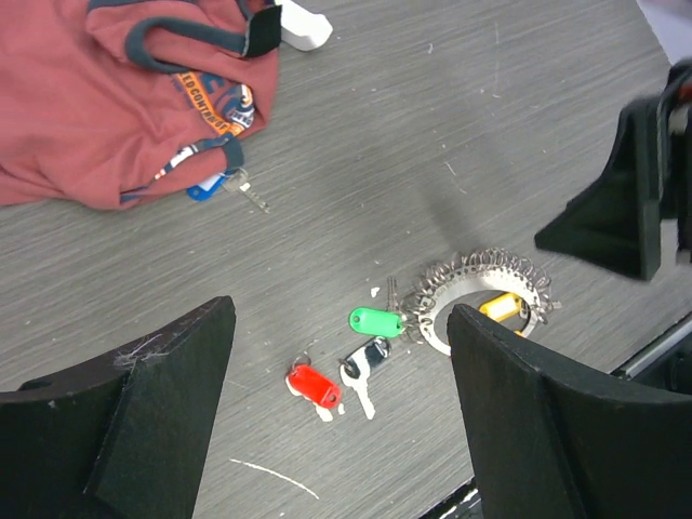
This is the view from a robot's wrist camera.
If I put my fingers on the right side of the blue-tagged key at column 205, row 189, from the camera's view, are they between the blue-tagged key at column 205, row 189 and the black-tagged key at column 366, row 362?
yes

If the screen darkens row by row starting at the bottom, which of the blue-tagged key at column 205, row 189 or the red-tagged key at column 311, row 386 goes dark first?
the red-tagged key

If I exchange the positions of the red-tagged key at column 311, row 386 and the blue-tagged key at column 205, row 189, which way does the red-tagged key at column 311, row 386 travel in this photo, right or left?
left

If a hook dragged the red cloth at column 119, row 97 horizontally until it lined up with the picture's centre, would it move right or left?
right

